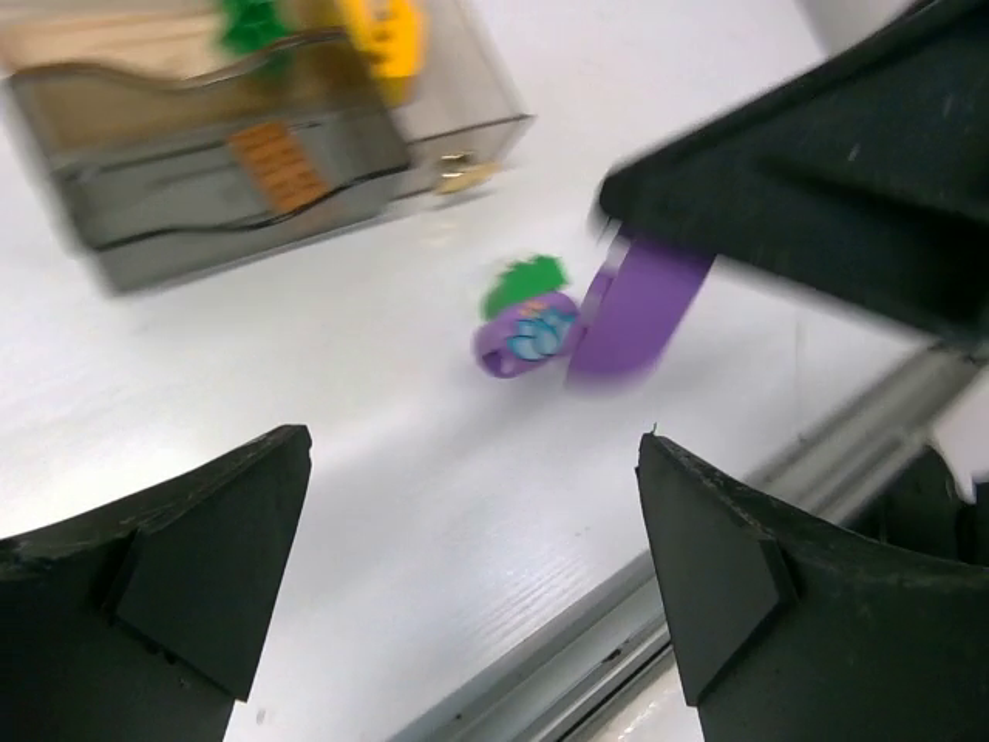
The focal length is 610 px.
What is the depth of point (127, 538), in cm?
8.0
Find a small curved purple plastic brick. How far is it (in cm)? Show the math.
Pixel: (492, 340)
Edge pixels: (515, 304), (540, 366)
Size in the image = √((540 − 515)² + (366 − 304)²) = 67 px
Physical size ≈ 3.9 cm
Depth = focal length × physical size ÷ size in the image = 610 × 3.9 ÷ 67 = 35.5 cm
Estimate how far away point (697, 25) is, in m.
0.53
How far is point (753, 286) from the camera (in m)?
0.49
